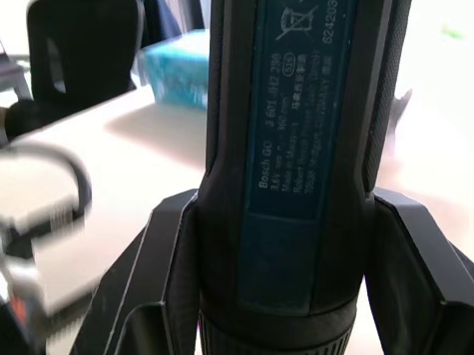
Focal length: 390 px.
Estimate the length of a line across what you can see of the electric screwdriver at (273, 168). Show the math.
Physical size ≈ 3.2 cm
Endpoints: (206, 164), (376, 175)
Size in pixels = sqrt((376 - 206)^2 + (175 - 164)^2) = 170 px
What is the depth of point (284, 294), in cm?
7.7
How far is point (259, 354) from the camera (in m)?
0.08
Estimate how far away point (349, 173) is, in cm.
6.8
